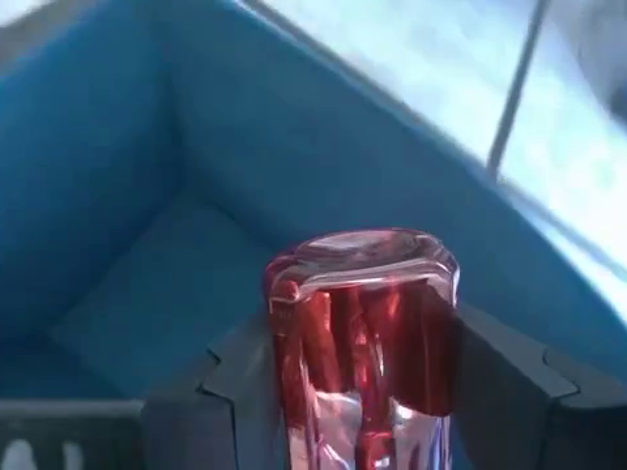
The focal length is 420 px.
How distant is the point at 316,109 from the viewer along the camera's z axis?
0.248 m

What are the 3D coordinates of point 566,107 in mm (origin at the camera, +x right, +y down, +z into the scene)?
(1597, -805, 2637)

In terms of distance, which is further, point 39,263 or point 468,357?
point 39,263

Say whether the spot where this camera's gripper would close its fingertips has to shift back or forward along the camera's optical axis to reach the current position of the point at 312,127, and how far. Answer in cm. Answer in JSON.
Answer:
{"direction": "forward", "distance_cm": 15.3}

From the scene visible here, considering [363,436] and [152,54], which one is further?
[152,54]

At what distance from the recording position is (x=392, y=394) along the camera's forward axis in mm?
87

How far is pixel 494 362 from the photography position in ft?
0.235

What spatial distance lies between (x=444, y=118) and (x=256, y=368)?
2287 mm

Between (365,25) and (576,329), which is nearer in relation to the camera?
(576,329)

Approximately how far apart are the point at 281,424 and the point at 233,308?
1.155 feet

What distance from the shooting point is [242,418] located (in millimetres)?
63

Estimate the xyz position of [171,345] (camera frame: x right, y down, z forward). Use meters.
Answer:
(-0.135, 0.105, 0.403)

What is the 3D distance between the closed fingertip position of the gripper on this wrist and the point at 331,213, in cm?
22.9

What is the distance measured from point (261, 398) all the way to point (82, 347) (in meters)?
0.368

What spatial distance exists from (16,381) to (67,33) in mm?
228

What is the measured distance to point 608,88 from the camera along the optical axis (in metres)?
2.943

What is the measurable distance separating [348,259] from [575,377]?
0.156 feet

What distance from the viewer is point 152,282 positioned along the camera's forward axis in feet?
1.355

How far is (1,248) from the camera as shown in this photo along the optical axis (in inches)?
9.72

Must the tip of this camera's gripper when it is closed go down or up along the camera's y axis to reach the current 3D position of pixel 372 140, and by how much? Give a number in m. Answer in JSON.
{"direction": "up", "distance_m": 0.074}

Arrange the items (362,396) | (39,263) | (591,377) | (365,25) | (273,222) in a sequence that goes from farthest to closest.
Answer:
(365,25)
(273,222)
(39,263)
(362,396)
(591,377)

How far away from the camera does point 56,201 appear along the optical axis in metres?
0.263

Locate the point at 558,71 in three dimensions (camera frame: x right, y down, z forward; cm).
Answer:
(161.4, -108.1, 275.1)

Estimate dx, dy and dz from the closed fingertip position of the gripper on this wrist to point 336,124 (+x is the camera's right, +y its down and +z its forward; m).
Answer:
(0.001, -0.084, 0.142)

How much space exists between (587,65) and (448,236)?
11.328 ft

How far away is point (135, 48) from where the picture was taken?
0.232m

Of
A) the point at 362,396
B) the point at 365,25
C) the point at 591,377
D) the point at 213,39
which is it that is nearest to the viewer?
the point at 591,377
